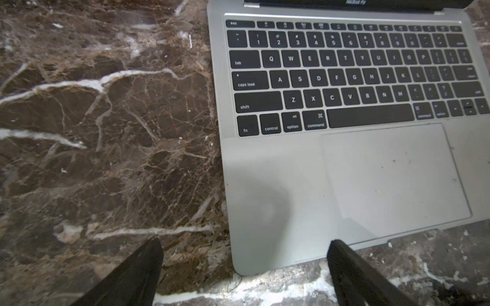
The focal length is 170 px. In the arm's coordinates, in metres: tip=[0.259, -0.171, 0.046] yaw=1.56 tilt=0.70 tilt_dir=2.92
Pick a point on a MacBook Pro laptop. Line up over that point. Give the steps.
MacBook Pro laptop: pixel (278, 185)
Where the gripper would land: (236, 237)
Offset right in the picture ≈ 0.033 m
Offset up in the picture ≈ 0.034 m
Picture right, in the arm's axes = (cos(yaw), sin(yaw)) = (cos(1.56), sin(1.56)) = (0.011, 1.000)
Picture up, in the arm's axes = (-sin(yaw), cos(yaw)) = (-1.000, 0.011)
Move = offset right × picture right + offset up × picture up = 0.033 × (0.011, 1.000) + 0.034 × (-1.000, 0.011) = (-0.034, 0.033) m
Target = tip + move = (0.259, -0.171) + (-0.034, 0.033) = (0.225, -0.138) m
Distance to move = √((-0.034)² + 0.033²) = 0.047 m
Lined up before moving (within 0.02 m)? 0.047 ≥ 0.02, so no
